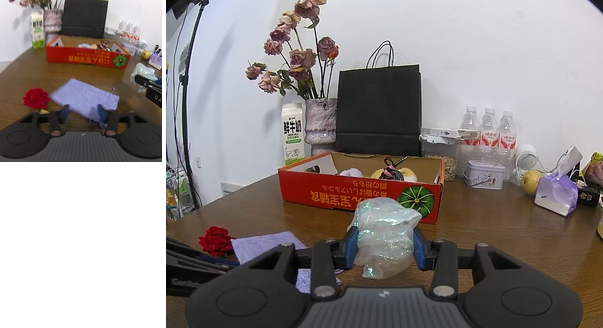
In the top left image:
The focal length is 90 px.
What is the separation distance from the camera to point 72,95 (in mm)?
214

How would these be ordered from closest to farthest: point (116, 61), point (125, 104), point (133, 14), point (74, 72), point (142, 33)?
point (125, 104) < point (74, 72) < point (116, 61) < point (133, 14) < point (142, 33)

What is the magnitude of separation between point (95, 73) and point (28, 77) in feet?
0.72

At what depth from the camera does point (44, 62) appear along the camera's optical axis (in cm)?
35.3

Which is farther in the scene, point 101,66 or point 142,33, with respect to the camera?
point 142,33

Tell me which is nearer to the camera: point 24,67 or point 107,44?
point 24,67

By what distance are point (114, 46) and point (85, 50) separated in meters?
0.26

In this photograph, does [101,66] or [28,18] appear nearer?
[101,66]

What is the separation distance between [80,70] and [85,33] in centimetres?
30.6

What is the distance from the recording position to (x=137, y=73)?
17.7cm

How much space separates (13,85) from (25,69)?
95 mm

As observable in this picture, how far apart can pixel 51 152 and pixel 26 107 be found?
17.7cm

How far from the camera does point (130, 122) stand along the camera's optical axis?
6.9cm

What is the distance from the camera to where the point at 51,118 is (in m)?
0.08

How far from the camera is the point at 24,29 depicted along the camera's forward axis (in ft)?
1.81

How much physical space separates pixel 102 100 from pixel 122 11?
657 mm

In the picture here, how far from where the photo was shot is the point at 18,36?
1.892ft

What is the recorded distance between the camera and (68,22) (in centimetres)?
46.3

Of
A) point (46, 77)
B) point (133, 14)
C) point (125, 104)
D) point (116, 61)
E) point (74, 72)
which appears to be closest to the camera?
point (125, 104)

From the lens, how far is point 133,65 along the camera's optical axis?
1.354ft

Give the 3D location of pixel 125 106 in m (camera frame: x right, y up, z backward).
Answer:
(0.109, -0.063, -0.204)

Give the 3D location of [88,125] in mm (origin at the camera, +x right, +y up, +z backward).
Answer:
(15, -85, -161)

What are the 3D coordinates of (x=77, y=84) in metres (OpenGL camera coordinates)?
(-0.009, -0.009, -0.249)
